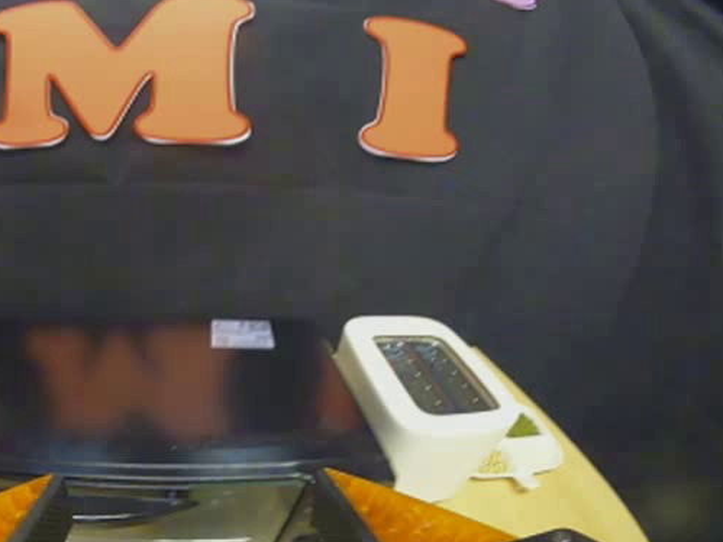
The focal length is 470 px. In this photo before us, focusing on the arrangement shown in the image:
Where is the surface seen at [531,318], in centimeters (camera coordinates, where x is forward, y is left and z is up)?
(78.4, -29.9, -8.1)

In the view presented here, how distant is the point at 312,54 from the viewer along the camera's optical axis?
1.708 ft

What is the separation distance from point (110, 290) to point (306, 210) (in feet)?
0.94

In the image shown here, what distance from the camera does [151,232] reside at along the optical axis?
55.0 cm

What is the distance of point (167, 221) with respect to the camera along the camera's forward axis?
0.55 m

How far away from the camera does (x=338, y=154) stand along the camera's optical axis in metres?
0.58

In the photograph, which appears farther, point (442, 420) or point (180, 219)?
point (180, 219)

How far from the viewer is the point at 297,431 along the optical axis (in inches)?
10.38

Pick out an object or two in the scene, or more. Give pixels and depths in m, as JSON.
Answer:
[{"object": "white slot toaster", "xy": [429, 402], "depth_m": 0.393}, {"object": "dark handle", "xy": [105, 507], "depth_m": 0.198}, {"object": "small white dish", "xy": [525, 452], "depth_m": 0.526}, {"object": "black toaster oven", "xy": [119, 402], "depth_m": 0.254}]

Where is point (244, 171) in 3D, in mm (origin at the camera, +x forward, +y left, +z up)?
(555, 135, 140)

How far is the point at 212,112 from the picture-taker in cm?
51.1

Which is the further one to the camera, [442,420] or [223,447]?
[442,420]

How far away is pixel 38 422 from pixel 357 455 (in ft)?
0.63

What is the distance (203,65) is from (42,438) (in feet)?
1.57

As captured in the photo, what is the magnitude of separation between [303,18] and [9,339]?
51.4cm

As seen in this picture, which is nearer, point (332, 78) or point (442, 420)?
point (442, 420)

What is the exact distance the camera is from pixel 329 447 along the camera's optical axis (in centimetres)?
25.5

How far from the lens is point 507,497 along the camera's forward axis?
0.46 metres
